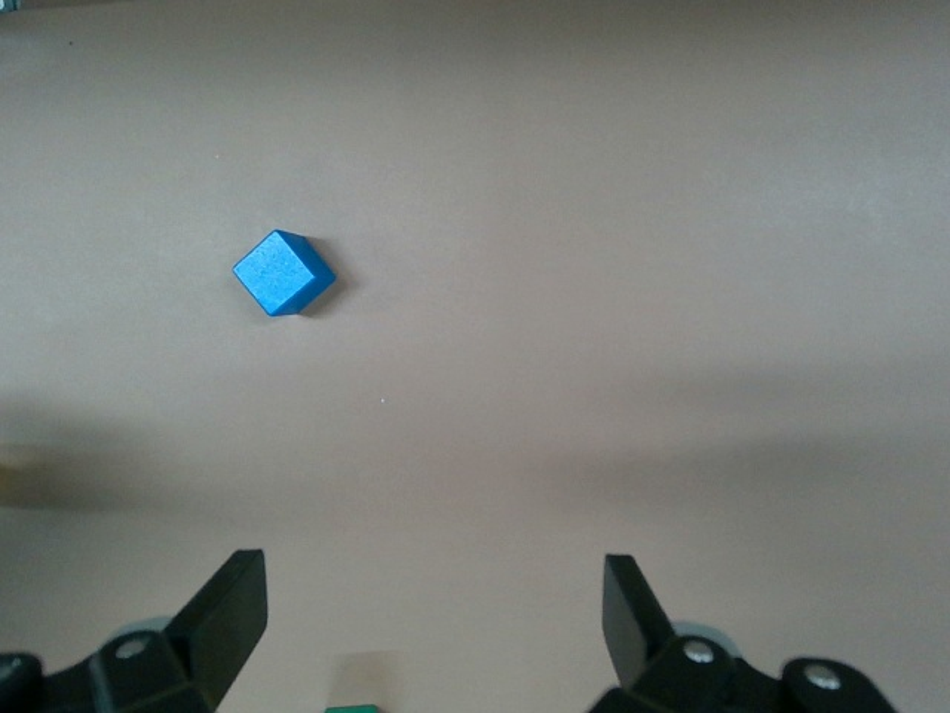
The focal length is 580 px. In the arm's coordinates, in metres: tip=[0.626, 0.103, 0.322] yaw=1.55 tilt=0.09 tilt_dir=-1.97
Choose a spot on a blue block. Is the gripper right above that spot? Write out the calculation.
Blue block: pixel (285, 274)
Where the gripper would land: (495, 397)
Error right in the image ≈ -0.155 m
Error up in the image ≈ 0.103 m
Image right, in the arm's axes = (cos(yaw), sin(yaw)) = (cos(1.55), sin(1.55)) = (0.021, 1.000)
Image up, in the arm's axes = (-sin(yaw), cos(yaw)) = (-1.000, 0.021)
Move = error right · image right + error up · image up = -0.155 · (0.021, 1.000) + 0.103 · (-1.000, 0.021) = (-0.106, -0.153) m
New position = tip + move = (0.626, 0.103) + (-0.106, -0.153) = (0.520, -0.050) m
Length of the move = √((-0.106)² + (-0.153)²) = 0.186 m
Lined up (within 0.02 m)? 0.186 ≥ 0.02, so no
